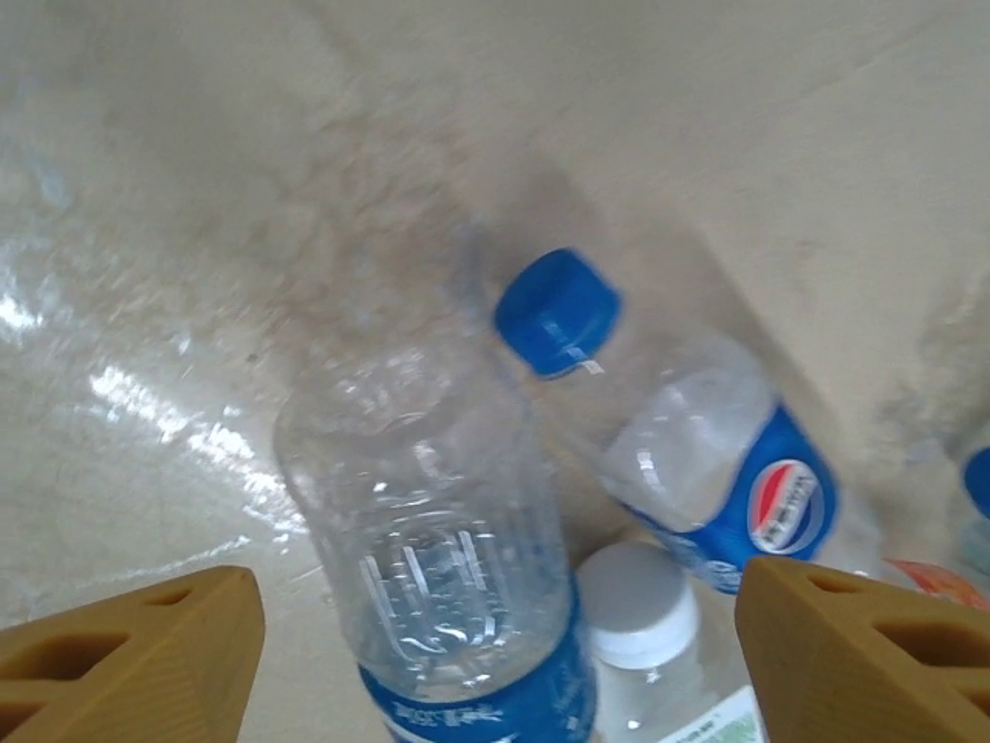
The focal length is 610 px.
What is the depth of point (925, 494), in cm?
27.6
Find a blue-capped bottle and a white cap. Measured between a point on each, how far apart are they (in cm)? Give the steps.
Blue-capped bottle: pixel (696, 455), depth ≈ 16.0 cm
White cap: pixel (638, 606), depth ≈ 19.3 cm
Offset across the image ≈ 5.3 cm
Depth offset = 19.3 - 16.0 = 3.3 cm
Distance = sqrt(offset across the image^2 + depth offset^2) = sqrt(5.3^2 + 3.3^2) = 6.2 cm
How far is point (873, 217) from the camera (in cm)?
21.3
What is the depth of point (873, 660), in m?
0.06
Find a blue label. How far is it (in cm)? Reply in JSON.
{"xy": [492, 711], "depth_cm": 14.7}
